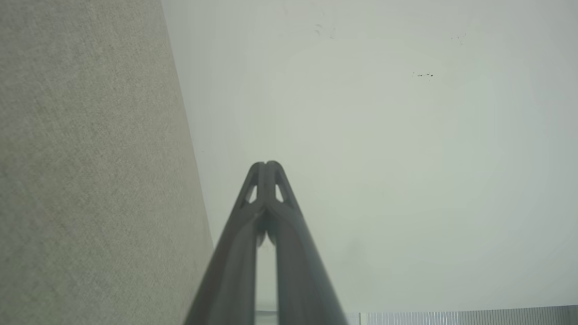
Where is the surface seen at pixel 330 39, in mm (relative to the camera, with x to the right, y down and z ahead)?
(88, -258, 519)

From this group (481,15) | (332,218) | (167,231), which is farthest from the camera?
(332,218)

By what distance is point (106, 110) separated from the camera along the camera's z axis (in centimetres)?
19.1

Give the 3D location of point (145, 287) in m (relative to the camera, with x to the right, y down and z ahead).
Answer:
(-0.150, 0.131, 0.259)

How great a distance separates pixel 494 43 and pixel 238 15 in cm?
55.1

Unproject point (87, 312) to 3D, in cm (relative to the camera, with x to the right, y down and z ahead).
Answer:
(-15.1, 11.3, 18.1)

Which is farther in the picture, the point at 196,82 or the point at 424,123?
the point at 424,123

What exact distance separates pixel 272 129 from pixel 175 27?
0.309 meters

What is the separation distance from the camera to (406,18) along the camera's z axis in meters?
0.505

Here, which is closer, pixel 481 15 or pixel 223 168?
pixel 481 15

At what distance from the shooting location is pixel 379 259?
0.924m

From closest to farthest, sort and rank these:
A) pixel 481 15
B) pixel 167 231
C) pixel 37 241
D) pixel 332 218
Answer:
pixel 37 241 → pixel 167 231 → pixel 481 15 → pixel 332 218

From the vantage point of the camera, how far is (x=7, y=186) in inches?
4.75

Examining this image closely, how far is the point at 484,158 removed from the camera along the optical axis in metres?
0.733

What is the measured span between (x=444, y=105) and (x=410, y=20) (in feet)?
0.770

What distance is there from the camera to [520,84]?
0.600m

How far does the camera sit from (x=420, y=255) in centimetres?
91.5

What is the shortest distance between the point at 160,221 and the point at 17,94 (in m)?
0.196

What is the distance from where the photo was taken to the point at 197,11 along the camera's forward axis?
471mm

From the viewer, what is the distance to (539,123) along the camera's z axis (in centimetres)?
66.8

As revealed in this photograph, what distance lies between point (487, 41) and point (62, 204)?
75.1 cm

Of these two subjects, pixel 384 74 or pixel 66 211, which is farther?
pixel 384 74

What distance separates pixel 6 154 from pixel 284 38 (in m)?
0.489
